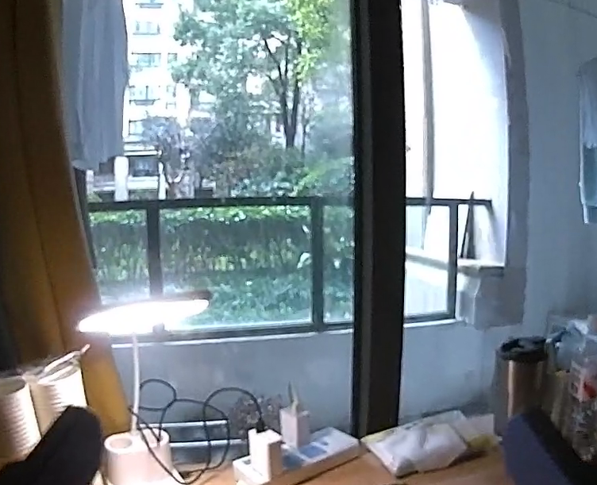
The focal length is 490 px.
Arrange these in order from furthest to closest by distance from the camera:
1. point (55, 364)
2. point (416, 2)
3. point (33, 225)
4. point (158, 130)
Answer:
point (416, 2)
point (158, 130)
point (33, 225)
point (55, 364)

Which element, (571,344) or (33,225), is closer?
(33,225)

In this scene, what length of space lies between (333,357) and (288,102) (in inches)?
18.31

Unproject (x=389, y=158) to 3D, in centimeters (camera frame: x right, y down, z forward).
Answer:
(15.1, -14.2, 79.9)

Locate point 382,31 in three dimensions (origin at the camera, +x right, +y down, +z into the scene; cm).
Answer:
(14.3, -36.7, 78.0)

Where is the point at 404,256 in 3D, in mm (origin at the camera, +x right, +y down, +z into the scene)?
(180, 23, 818)

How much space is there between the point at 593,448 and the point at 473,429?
202 mm

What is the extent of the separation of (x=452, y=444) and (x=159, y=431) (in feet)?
1.412

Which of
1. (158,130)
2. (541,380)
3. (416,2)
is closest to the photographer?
(541,380)

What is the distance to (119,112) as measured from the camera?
2.439 ft

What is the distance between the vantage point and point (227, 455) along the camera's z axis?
0.716 meters

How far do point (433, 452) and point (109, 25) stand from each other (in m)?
0.855

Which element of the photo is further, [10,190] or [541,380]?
[541,380]

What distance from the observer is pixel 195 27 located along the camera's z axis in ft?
2.520

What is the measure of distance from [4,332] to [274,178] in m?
0.496

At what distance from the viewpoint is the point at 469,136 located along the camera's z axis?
1036mm

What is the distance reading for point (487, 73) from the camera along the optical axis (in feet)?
3.386

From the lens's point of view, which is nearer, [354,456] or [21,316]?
[21,316]

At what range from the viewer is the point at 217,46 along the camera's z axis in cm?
78.2

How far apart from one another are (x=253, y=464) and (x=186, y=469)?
0.116 meters

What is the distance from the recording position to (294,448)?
68.4 centimetres

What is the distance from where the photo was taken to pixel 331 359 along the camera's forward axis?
2.891ft

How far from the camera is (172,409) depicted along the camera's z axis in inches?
30.29
